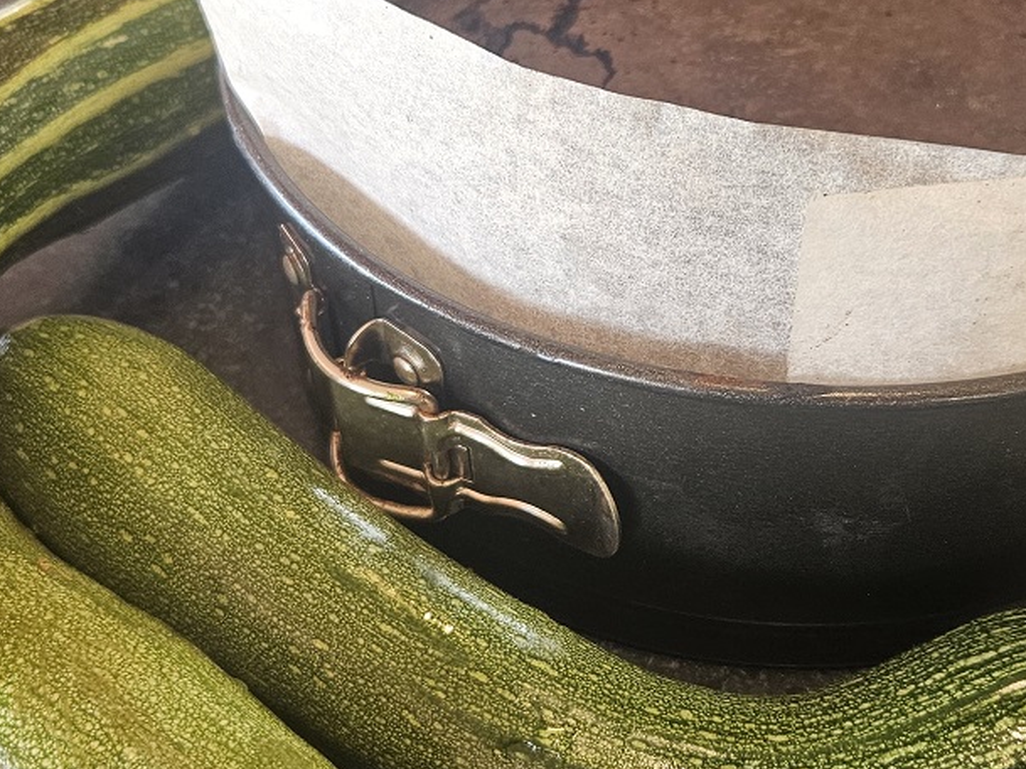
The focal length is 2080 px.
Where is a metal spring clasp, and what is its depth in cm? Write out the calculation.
Position in the image: (430, 435)
Edge pixels: (288, 279), (614, 550)
Span in pixels = sqrt((614 - 288)**2 + (550 - 279)**2) = 424 px
Actual span ~ 6.7 cm
Distance from the camera = focal length * actual span / span in pixels = 2080 * 6.7 / 424 = 32.9 cm
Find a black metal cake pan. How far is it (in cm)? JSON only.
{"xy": [775, 459], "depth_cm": 30.6}
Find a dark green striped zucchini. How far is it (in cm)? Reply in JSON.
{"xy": [590, 720], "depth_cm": 30.2}
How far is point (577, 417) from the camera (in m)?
0.31
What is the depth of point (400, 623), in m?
0.31
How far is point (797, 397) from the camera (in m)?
0.30
